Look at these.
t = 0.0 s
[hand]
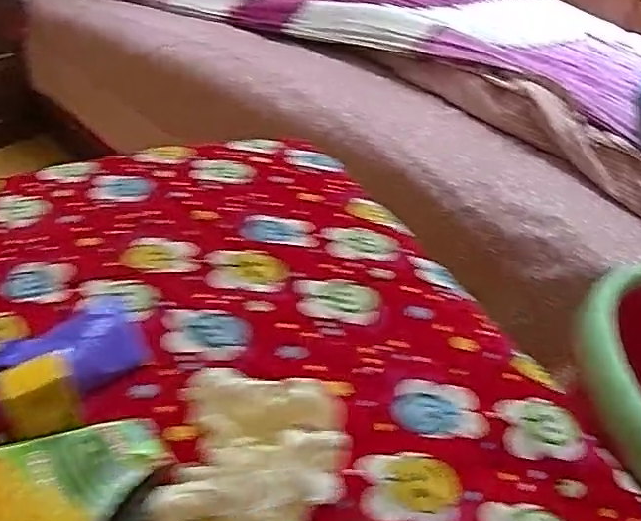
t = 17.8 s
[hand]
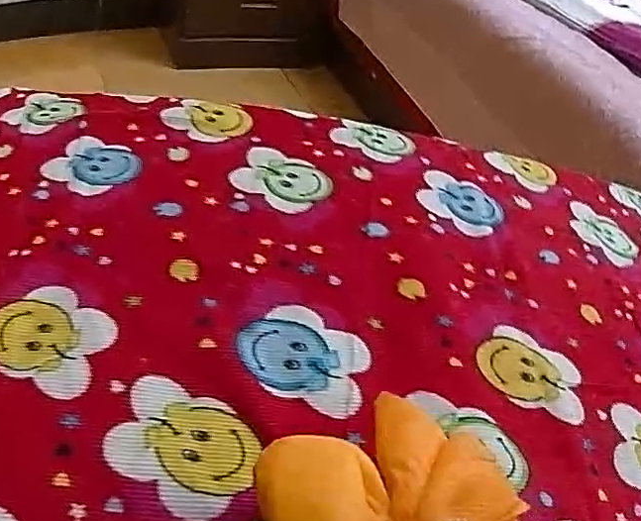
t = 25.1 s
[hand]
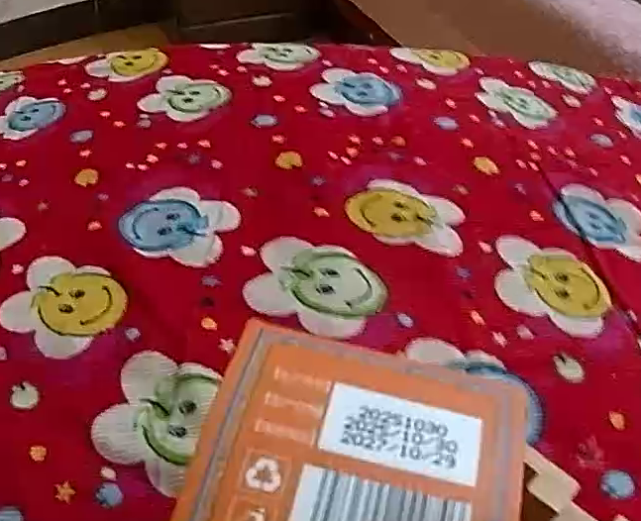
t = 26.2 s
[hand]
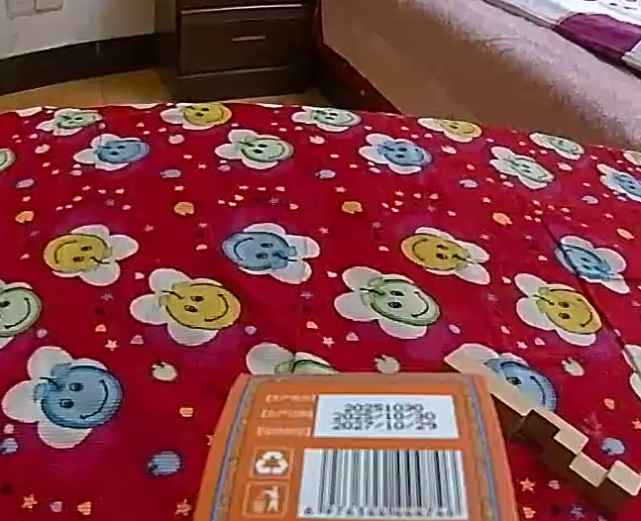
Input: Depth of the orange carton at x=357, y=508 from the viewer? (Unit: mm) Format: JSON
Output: {"estimate_mm": 75}
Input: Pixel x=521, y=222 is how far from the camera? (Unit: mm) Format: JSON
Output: {"estimate_mm": 284}
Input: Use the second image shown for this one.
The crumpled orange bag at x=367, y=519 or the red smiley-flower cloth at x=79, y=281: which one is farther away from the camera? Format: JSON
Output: {"estimate": "red smiley-flower cloth"}
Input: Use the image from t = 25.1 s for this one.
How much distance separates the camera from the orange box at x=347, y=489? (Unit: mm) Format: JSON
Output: {"estimate_mm": 86}
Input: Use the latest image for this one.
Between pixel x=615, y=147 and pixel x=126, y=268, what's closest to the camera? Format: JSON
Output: {"estimate": "pixel x=126, y=268"}
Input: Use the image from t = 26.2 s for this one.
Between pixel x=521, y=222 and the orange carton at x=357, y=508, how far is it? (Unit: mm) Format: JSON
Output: {"estimate_mm": 235}
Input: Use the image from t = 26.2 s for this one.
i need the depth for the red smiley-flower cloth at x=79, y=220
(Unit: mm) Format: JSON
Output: {"estimate_mm": 251}
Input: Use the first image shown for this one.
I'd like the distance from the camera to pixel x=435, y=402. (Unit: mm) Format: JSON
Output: {"estimate_mm": 268}
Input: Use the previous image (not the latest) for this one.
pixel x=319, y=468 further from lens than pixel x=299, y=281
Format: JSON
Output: {"estimate": false}
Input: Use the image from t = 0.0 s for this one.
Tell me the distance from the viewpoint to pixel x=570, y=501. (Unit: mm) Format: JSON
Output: {"estimate_mm": 228}
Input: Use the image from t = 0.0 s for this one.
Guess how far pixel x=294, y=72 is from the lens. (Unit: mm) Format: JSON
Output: {"estimate_mm": 983}
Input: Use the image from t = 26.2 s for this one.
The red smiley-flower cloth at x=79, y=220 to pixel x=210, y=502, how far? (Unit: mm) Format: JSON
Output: {"estimate_mm": 202}
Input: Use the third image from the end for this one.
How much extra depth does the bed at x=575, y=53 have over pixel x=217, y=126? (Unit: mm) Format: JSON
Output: {"estimate_mm": 670}
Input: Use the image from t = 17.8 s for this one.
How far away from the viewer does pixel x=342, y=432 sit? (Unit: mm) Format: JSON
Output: {"estimate_mm": 154}
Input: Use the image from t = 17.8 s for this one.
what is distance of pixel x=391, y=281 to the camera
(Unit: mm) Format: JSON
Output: {"estimate_mm": 202}
